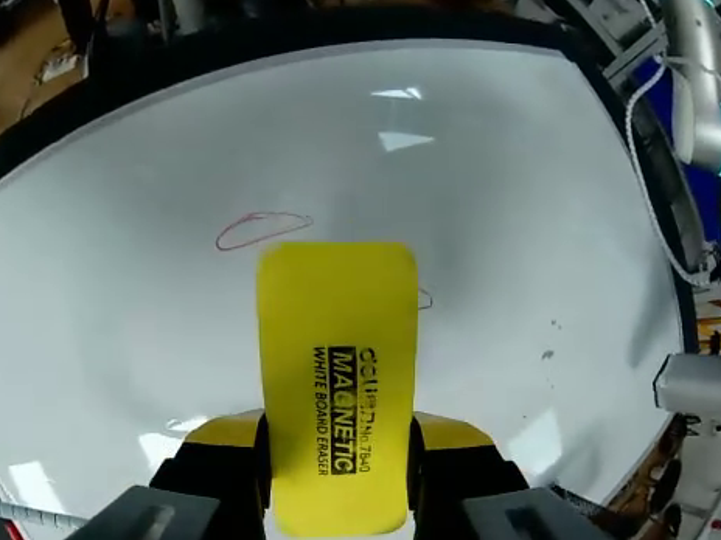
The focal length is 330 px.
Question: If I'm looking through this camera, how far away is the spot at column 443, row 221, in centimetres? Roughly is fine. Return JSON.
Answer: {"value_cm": 24}

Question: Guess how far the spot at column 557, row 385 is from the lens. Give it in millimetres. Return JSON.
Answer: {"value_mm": 243}

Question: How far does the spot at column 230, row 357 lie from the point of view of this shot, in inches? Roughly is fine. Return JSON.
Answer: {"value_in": 8}

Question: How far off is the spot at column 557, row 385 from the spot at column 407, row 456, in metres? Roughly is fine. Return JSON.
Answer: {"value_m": 0.22}

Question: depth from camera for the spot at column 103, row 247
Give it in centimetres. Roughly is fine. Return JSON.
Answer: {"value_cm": 19}

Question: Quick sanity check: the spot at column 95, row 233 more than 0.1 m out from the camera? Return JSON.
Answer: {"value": true}

